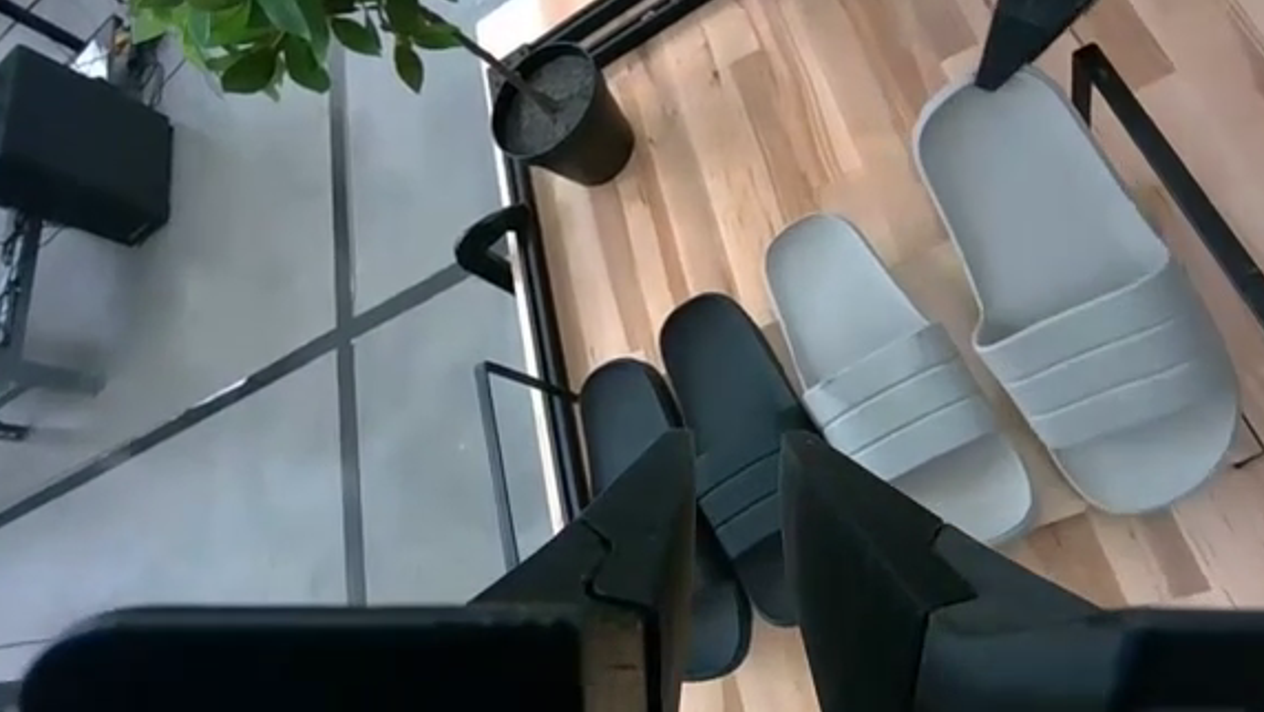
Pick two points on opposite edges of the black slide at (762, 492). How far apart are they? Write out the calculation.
Actual size ≈ 23.6 cm
Edge pixels: (714, 294), (795, 623)
Apparent size = √((795 - 714)² + (623 - 294)²) = 339 px
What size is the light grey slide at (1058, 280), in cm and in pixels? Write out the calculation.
Actual size ≈ 25.3 cm
Edge pixels: (934, 96), (1198, 486)
Apparent size = √((1198 - 934)² + (486 - 96)²) = 471 px
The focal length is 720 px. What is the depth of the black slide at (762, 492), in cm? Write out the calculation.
Depth = focal length × actual size / apparent size = 720 × 23.6 / 339 = 50.1 cm
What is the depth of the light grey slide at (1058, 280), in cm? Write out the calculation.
Depth = focal length × actual size / apparent size = 720 × 25.3 / 471 = 38.7 cm
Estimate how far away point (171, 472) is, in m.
2.599
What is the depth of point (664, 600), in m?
0.062
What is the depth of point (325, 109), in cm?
277.8
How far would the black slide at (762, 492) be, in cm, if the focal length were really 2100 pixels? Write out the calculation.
Depth = focal length × actual size / apparent size = 2100 × 23.6 / 339 = 146.2 cm
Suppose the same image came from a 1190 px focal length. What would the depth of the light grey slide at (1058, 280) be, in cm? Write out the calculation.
Depth = focal length × actual size / apparent size = 1190 × 25.3 / 471 = 63.9 cm
